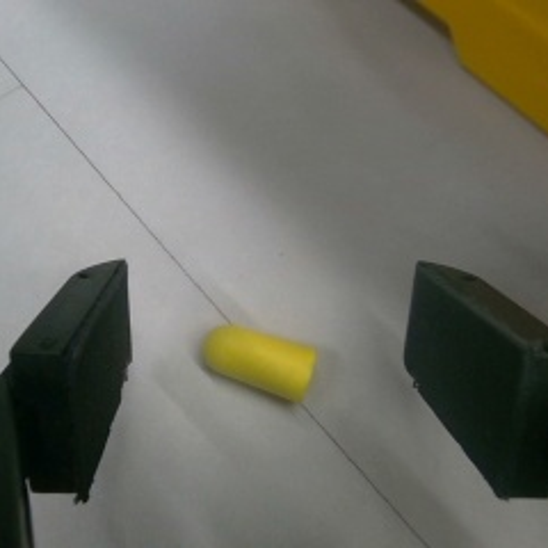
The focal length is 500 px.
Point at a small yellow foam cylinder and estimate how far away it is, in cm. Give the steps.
Position in the image: (256, 359)
Edges: (205, 342), (311, 377)
Size in pixels = sqrt((311 - 205)^2 + (377 - 342)^2) = 112 px
Real size ≈ 2.4 cm
Depth = focal length * real size / size in pixels = 500 * 2.4 / 112 = 10.7 cm
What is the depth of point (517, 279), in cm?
12.2
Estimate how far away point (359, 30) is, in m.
0.15
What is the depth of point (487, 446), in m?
0.07
